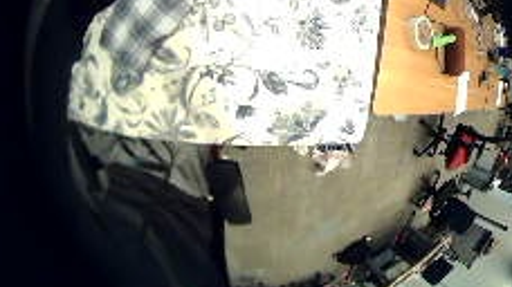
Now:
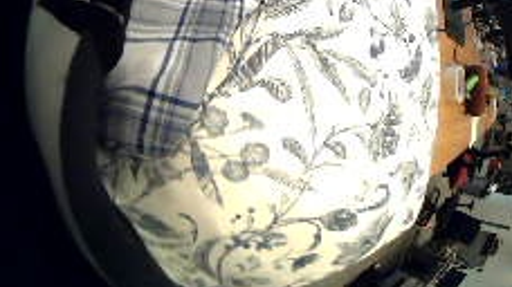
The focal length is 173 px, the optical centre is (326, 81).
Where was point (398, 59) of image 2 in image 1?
out of view
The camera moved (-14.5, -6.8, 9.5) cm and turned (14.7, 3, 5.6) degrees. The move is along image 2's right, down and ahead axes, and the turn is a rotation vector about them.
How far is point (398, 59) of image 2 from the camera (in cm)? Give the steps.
In image 1: out of view, so can't triangulate
Estimated depth: about 25.2 cm
